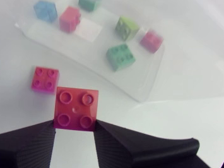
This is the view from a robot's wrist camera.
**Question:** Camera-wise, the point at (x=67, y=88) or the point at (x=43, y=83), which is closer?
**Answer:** The closer one is the point at (x=67, y=88).

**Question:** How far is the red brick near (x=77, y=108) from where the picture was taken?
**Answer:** Depth: 10.0 cm.

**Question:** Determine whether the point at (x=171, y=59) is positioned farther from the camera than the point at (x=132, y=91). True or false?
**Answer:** True.

